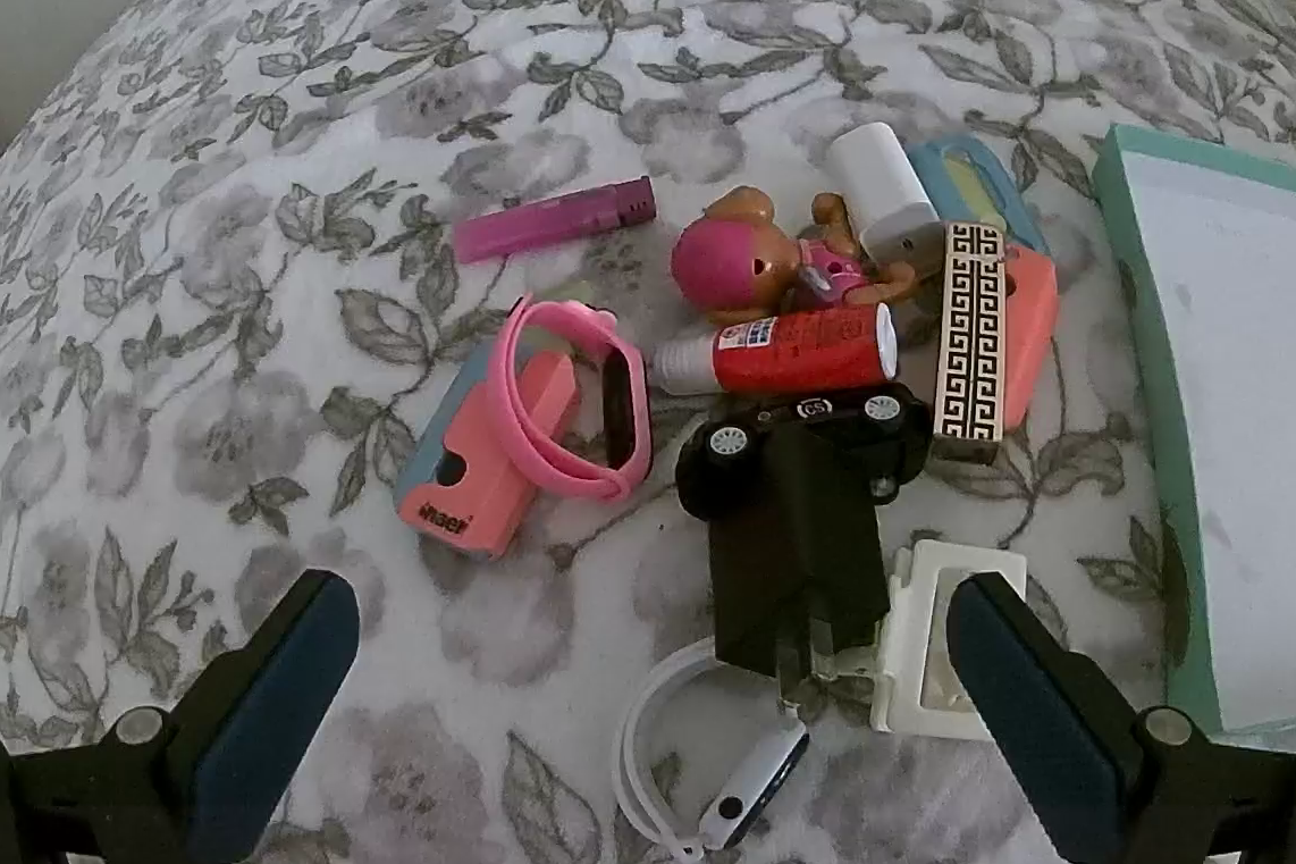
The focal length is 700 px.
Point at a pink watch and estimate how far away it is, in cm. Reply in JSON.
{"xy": [560, 471], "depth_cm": 19.3}
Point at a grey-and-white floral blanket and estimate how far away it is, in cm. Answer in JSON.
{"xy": [169, 363], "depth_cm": 27.1}
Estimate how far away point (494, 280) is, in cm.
26.3
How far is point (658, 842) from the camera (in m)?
0.164
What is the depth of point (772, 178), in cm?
27.1
